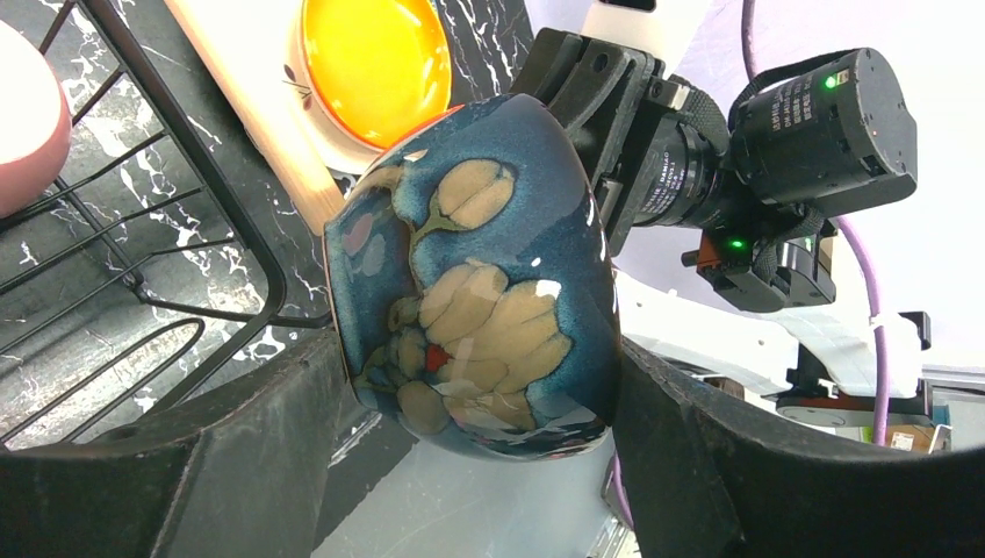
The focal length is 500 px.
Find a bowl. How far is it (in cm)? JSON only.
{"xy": [473, 279], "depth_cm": 11.9}
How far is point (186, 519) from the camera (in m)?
0.066
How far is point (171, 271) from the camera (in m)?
0.334
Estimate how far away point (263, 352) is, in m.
0.381
